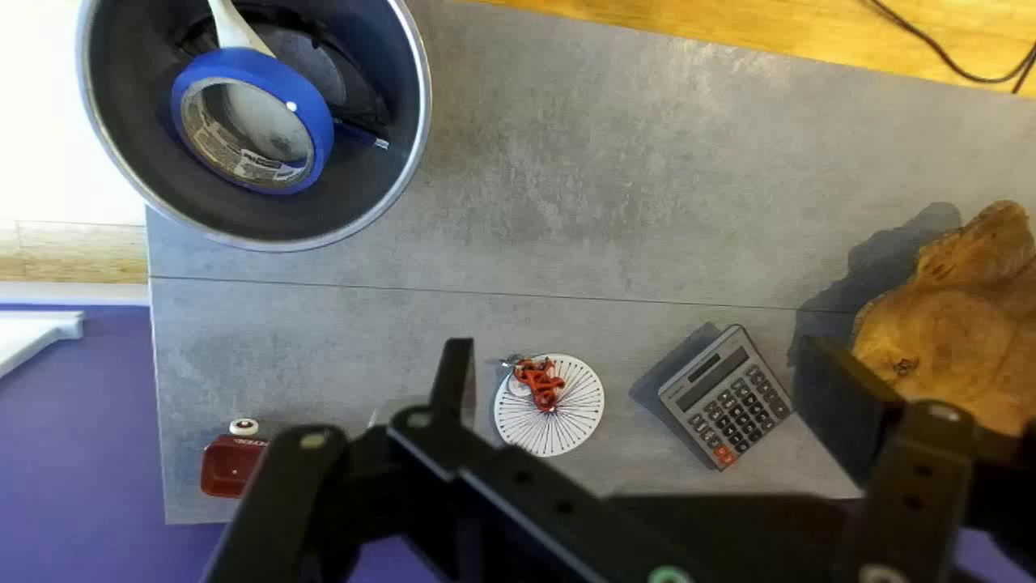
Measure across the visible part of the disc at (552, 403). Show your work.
True size ≈ 10.3 cm
Edges: (502, 437), (596, 375)
Size in pixels = √((596 - 502)² + (437 - 375)²) = 113 px
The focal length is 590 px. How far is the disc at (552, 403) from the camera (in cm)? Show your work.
Distance = focal length × true size / size in pixels = 590 × 10.3 / 113 = 53.8 cm
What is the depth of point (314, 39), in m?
0.41
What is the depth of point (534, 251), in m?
0.50
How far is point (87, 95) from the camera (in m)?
0.34
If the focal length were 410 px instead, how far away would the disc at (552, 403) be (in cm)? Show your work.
Distance = focal length × true size / size in pixels = 410 × 10.3 / 113 = 37.4 cm
